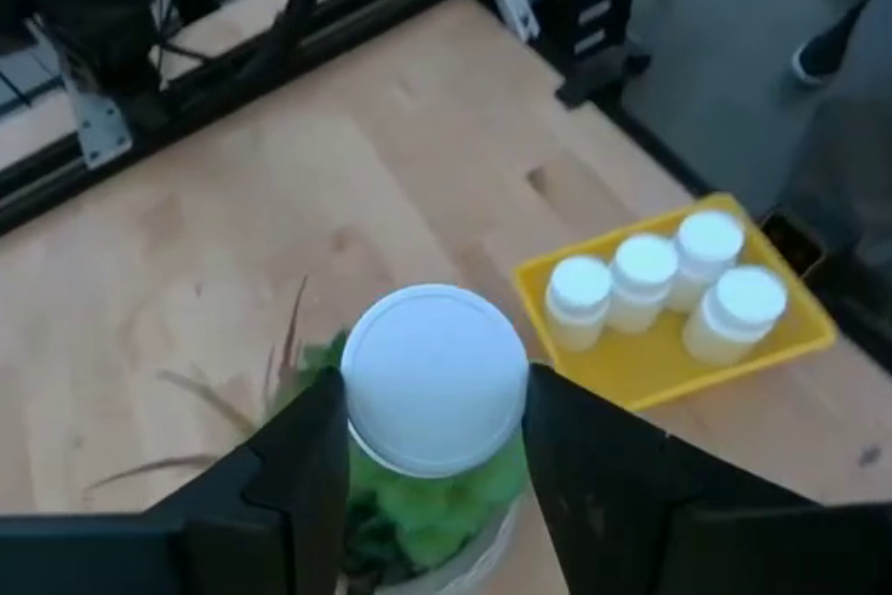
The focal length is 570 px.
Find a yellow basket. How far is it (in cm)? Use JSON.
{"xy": [639, 369], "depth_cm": 38.1}
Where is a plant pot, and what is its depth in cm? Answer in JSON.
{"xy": [496, 536], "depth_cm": 24.6}
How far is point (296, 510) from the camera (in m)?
0.064
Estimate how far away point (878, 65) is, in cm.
30.6
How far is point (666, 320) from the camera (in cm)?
39.1
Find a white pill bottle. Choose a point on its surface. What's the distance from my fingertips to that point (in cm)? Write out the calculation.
Where the fingertips would meet: at (430, 386), depth ≈ 11.0 cm
White pill bottle: at (743, 305), depth ≈ 32.1 cm
Forward = object depth - fingertip depth = 32.1 - 11.0 = 21.1 cm
Right of the fingertips ≈ 20.0 cm
Down from the fingertips ≈ -0.9 cm
Straight-line distance = √(forward² + right² + down²) = √(21.1² + 20.0² + (-0.9)²) = 29.1 cm
